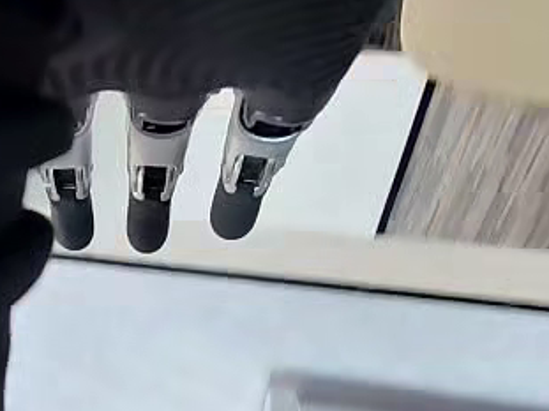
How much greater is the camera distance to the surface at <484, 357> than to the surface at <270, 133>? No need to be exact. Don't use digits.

Thirty-five centimetres.

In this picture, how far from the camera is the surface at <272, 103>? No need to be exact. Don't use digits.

Ten centimetres.

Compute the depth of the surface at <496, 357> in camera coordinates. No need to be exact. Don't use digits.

Forty-nine centimetres.

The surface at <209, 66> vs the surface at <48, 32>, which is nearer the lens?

The surface at <48, 32>.

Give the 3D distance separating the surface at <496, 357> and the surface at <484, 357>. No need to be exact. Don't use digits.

One centimetre.

